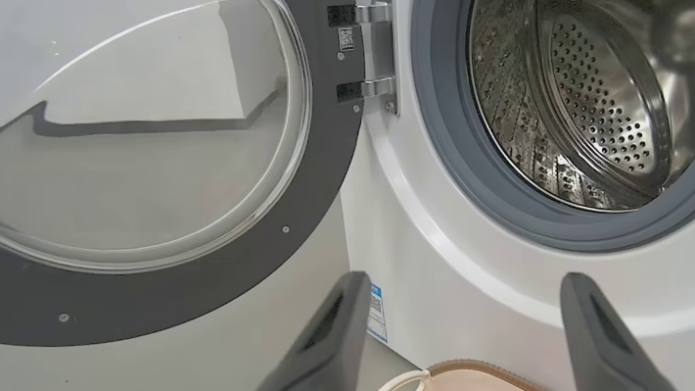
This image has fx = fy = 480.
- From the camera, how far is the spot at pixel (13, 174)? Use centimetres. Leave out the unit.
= 44.5
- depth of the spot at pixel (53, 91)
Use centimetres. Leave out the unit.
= 43.6
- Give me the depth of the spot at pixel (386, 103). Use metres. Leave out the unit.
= 0.577
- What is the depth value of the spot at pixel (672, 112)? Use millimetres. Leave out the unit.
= 635
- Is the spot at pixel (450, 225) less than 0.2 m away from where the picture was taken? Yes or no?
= No
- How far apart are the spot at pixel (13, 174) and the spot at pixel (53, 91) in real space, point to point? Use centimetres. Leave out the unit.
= 7.6
